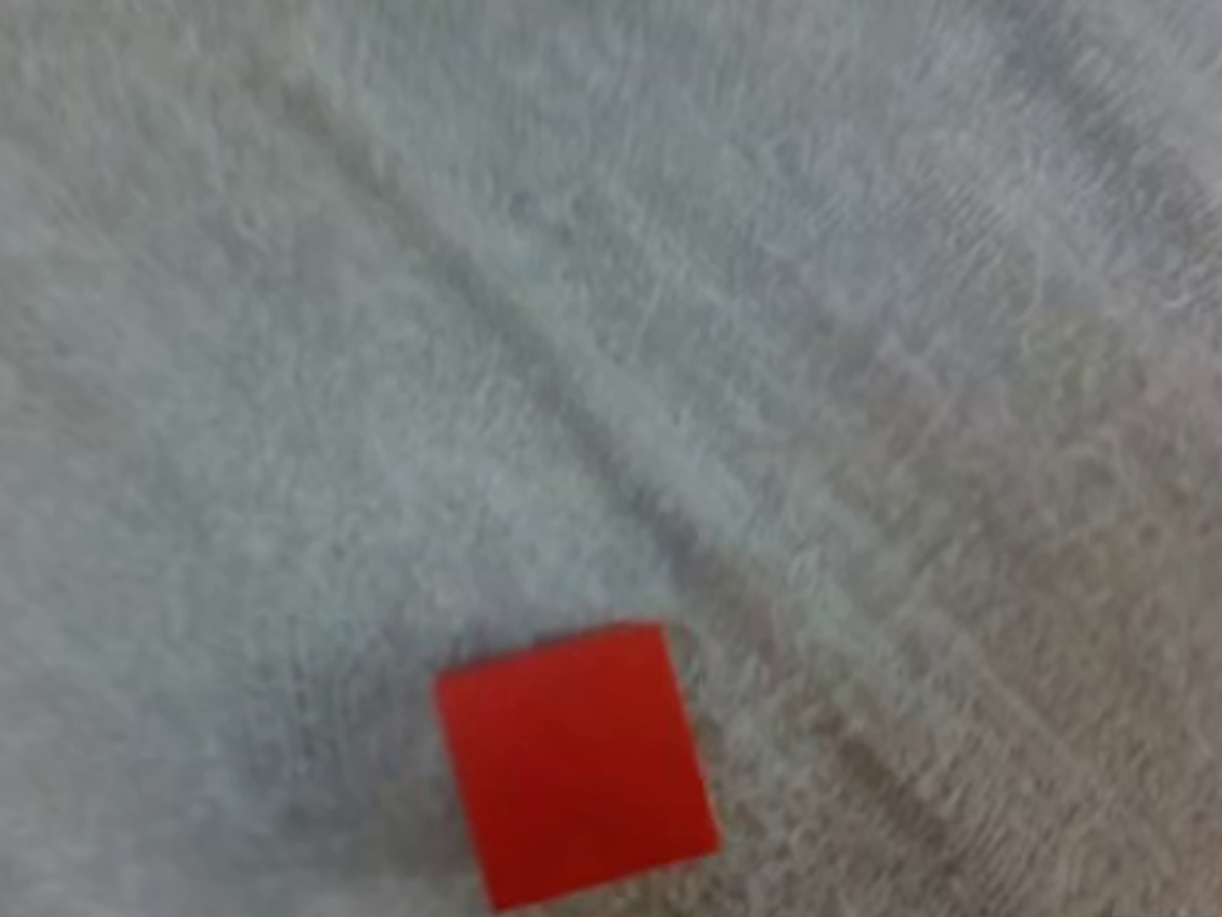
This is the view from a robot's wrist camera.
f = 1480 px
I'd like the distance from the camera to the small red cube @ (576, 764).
248 millimeters

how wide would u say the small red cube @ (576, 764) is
40 millimeters

